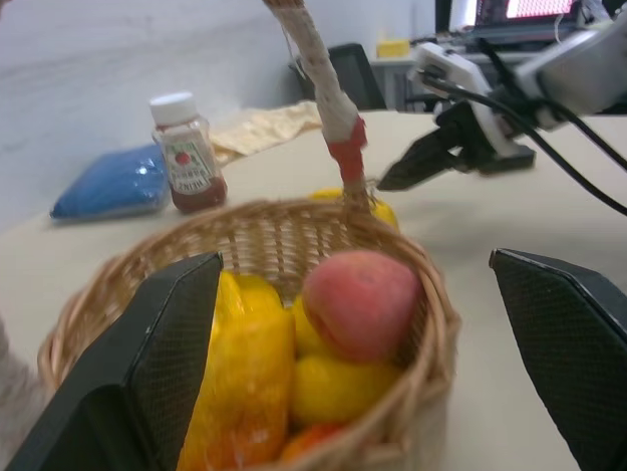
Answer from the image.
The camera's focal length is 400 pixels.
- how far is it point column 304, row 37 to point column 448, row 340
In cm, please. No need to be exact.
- Somewhere around 15 cm.
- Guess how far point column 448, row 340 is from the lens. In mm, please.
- Depth: 167 mm.
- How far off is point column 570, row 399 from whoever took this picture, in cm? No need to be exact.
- Depth: 7 cm.
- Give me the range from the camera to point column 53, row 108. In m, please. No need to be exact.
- I'd estimate 0.60 m.
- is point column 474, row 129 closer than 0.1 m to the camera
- No.
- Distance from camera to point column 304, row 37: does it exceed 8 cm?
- Yes.
